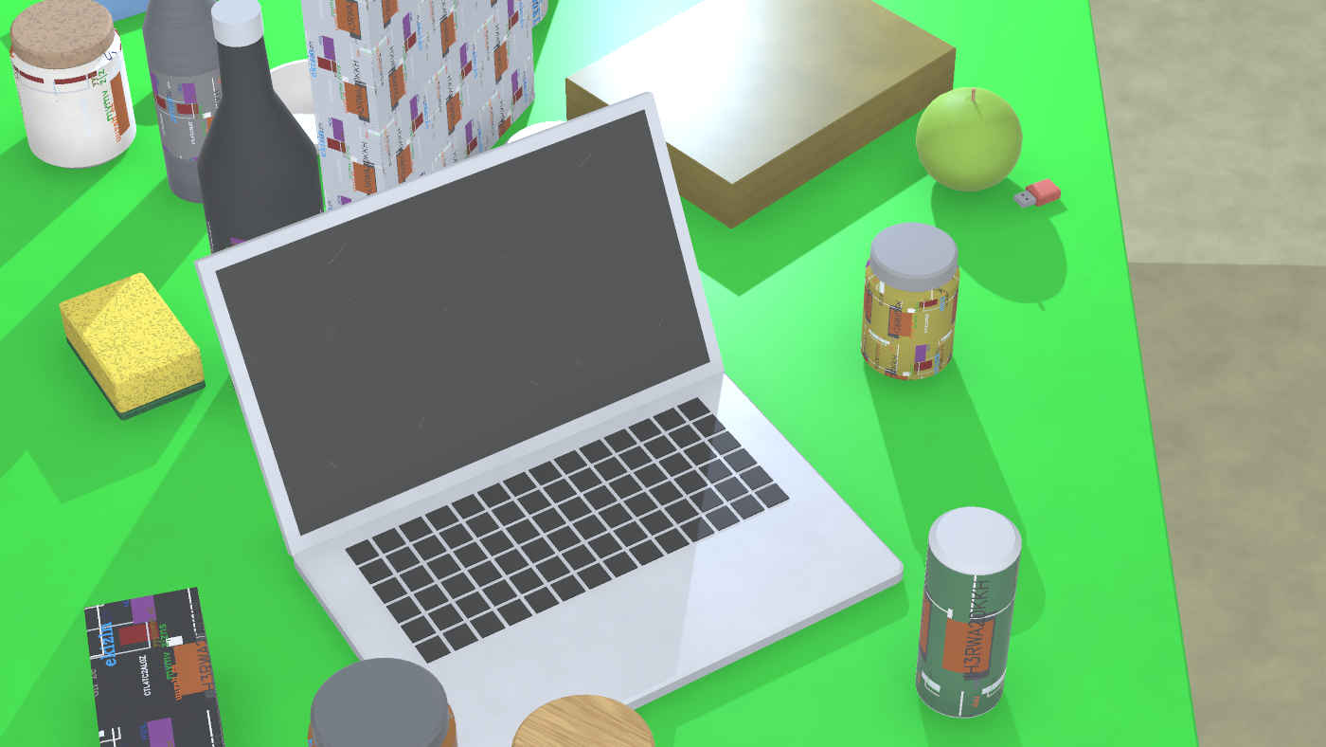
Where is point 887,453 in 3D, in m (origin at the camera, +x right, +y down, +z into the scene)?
(0.149, 0.053, 1.722)

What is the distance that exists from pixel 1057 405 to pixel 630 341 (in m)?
0.29

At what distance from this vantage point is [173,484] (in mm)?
1704

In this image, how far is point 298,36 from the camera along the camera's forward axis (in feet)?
6.79

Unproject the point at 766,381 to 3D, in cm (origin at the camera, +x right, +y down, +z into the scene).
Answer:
(7.1, 0.5, 177.3)

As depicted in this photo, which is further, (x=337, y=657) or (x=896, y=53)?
(x=896, y=53)

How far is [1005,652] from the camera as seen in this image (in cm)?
153.1

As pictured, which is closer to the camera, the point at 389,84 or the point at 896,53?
the point at 389,84

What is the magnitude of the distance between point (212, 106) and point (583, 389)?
36.7cm

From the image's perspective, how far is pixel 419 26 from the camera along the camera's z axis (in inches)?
70.71

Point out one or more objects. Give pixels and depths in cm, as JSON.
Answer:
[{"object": "plug", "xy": [1038, 193], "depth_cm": 190.6}, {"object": "box", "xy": [769, 91], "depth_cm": 194.4}]

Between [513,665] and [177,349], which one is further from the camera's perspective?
[177,349]

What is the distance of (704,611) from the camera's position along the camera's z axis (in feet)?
5.26

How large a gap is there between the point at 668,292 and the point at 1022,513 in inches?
10.84

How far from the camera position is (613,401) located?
172.8 centimetres

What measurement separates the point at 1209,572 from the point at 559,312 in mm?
1253

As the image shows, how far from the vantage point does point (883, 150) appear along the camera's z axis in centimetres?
195.9

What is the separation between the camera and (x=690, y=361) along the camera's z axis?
175.0 centimetres
